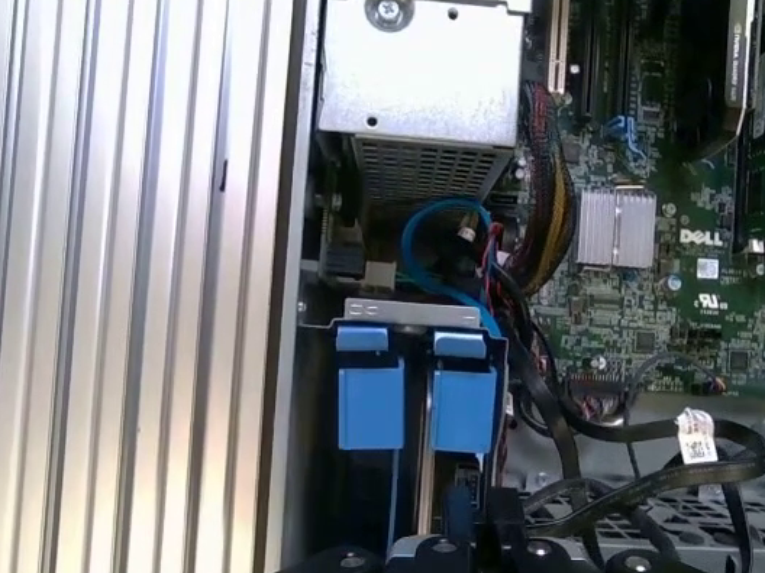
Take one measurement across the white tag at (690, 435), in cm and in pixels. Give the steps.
Physical span ~ 1.2 cm
Edges: (679, 437), (713, 433)
Apparent span = sqrt((713 - 679)**2 + (437 - 433)**2) = 34 px
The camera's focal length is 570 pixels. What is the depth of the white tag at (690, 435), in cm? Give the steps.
Depth = focal length * physical span / apparent span = 570 * 1.2 / 34 = 20.1 cm
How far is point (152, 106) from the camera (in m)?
0.334
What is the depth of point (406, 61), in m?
0.177
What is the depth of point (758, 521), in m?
0.296
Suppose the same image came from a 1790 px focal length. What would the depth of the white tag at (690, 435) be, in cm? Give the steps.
Depth = focal length * physical span / apparent span = 1790 * 1.2 / 34 = 63.2 cm
